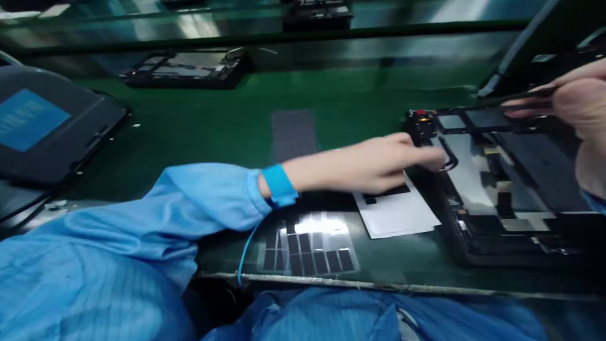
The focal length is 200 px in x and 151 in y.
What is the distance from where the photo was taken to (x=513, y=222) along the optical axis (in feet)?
0.587

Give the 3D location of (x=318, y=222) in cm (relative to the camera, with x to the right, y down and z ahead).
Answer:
(1.7, 7.9, 21.6)

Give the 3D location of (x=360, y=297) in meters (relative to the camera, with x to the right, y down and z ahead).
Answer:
(0.056, 0.163, 0.175)

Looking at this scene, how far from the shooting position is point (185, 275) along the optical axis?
0.170 meters

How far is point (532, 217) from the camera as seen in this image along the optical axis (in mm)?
182

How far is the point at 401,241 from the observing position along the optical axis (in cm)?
19.7

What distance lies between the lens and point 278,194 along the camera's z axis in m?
0.165

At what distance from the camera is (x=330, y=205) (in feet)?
0.742

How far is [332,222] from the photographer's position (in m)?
0.215

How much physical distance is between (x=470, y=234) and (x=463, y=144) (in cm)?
14.9

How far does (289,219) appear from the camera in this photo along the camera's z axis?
220 mm

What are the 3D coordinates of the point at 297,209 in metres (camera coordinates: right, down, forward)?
(-0.007, 0.062, 0.226)

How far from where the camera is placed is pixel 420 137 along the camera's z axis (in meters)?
0.255
